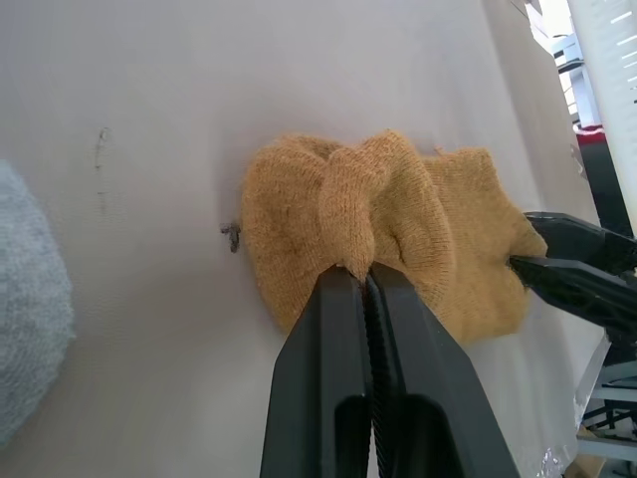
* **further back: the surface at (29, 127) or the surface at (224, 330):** the surface at (224, 330)
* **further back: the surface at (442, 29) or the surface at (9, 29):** the surface at (442, 29)
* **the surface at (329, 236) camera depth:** 9.8 centimeters
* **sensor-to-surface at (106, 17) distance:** 9.6 centimeters
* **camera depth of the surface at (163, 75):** 10.4 centimeters
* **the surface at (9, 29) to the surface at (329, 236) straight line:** 8.1 centimeters
